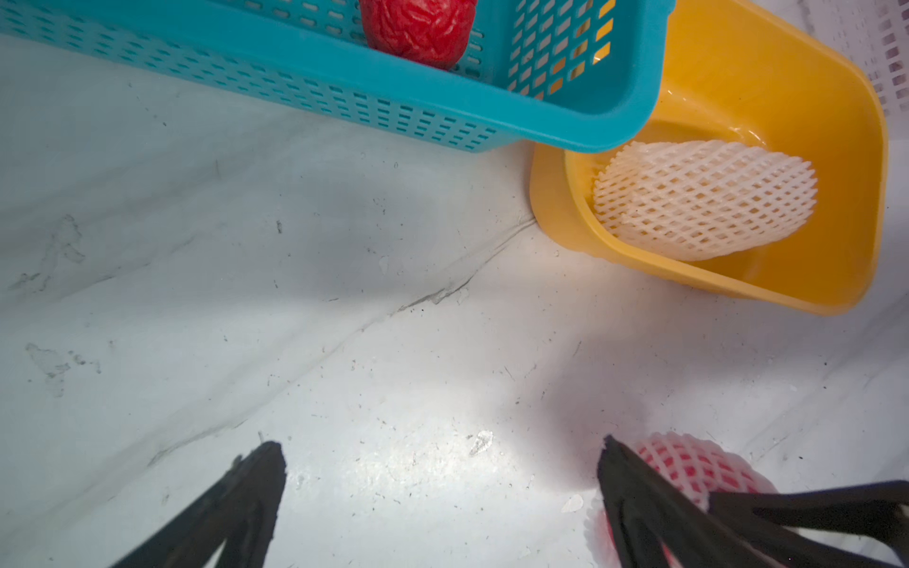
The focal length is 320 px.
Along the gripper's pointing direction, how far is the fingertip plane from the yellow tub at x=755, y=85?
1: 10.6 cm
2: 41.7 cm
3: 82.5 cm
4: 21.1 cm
4
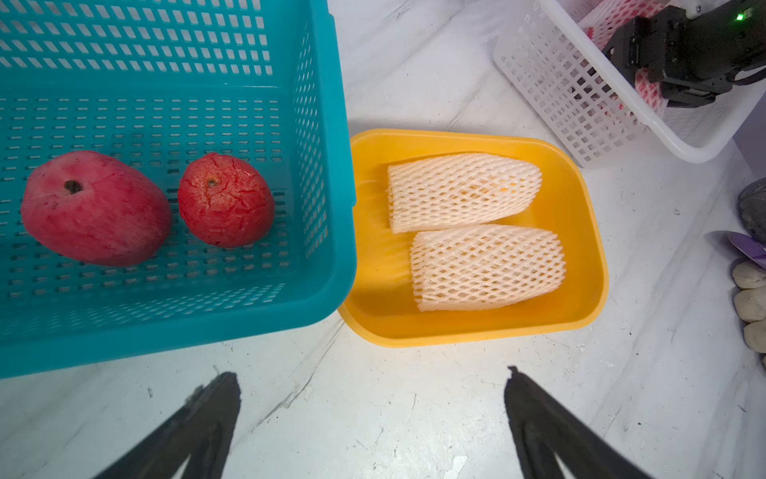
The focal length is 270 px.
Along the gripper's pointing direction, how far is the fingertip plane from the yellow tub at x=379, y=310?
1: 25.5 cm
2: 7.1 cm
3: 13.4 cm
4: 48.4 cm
3
